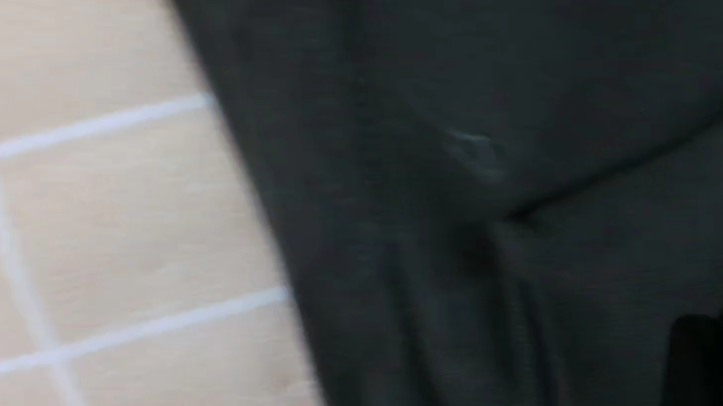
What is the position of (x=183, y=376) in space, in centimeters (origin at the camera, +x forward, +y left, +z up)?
(17.9, 3.4, -3.4)

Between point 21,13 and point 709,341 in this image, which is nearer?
point 709,341

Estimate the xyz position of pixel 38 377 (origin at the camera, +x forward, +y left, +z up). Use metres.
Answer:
(0.178, 0.061, -0.033)

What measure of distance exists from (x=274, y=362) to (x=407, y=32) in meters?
0.07

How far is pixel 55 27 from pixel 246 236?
50 mm

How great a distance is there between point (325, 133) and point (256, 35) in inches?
0.83

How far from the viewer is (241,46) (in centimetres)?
15.4

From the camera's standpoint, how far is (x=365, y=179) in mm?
164

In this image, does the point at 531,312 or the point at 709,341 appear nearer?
the point at 709,341

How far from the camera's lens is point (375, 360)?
0.582 ft

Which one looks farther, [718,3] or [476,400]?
[476,400]

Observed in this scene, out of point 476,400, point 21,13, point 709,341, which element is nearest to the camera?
point 709,341

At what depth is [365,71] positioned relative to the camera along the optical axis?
15.7 centimetres

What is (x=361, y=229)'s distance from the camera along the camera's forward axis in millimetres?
167

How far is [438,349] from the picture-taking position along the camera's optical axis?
0.18 m

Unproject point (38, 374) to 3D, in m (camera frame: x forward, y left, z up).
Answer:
(0.178, 0.061, -0.033)

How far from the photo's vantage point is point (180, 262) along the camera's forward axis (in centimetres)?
17.1

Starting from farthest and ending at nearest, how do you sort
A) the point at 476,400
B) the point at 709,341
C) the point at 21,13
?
the point at 476,400 → the point at 21,13 → the point at 709,341

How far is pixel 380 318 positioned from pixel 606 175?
0.05 meters

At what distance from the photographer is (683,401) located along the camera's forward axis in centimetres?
10.7

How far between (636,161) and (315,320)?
0.222 feet

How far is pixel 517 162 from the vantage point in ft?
0.54

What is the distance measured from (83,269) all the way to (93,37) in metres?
0.04
